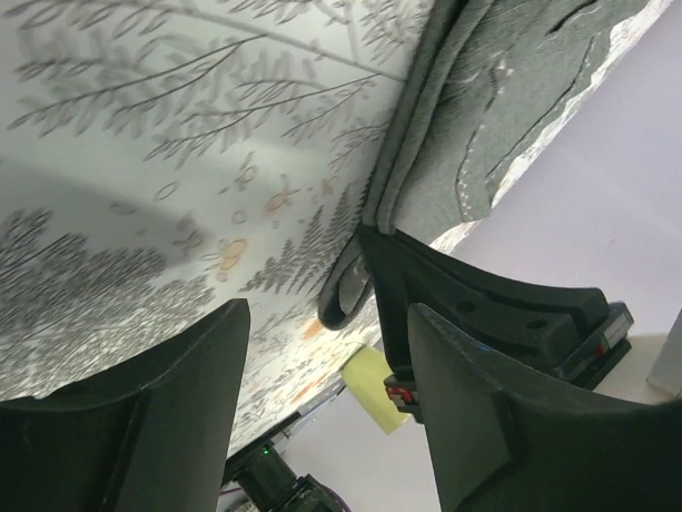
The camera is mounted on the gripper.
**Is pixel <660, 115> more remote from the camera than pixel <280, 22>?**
Yes.

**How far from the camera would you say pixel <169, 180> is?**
116 mm.

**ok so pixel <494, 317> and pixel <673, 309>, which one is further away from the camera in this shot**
Pixel <673, 309>.

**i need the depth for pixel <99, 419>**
54 mm.

